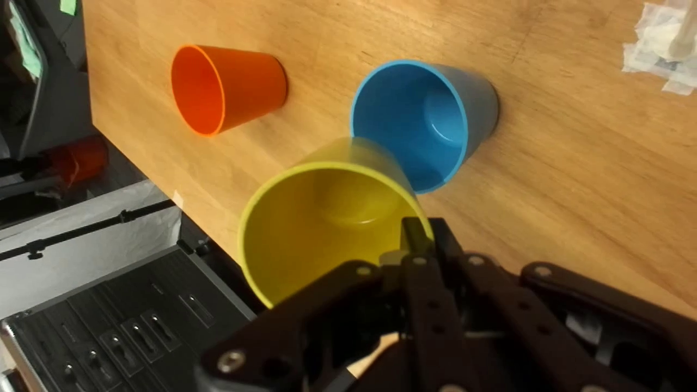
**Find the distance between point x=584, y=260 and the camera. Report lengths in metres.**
around 0.273 metres

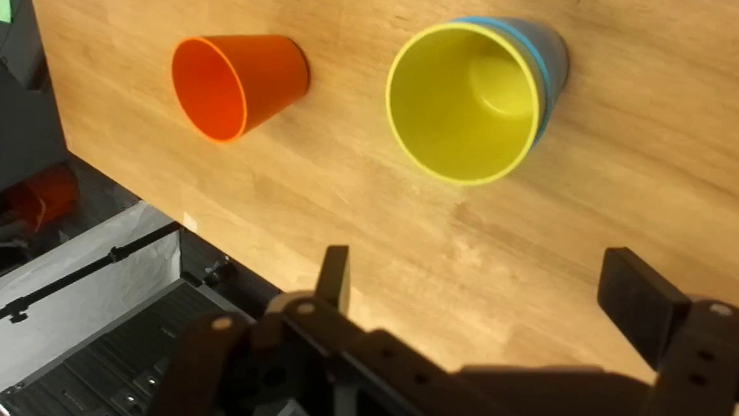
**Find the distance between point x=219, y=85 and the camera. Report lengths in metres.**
around 0.394 metres

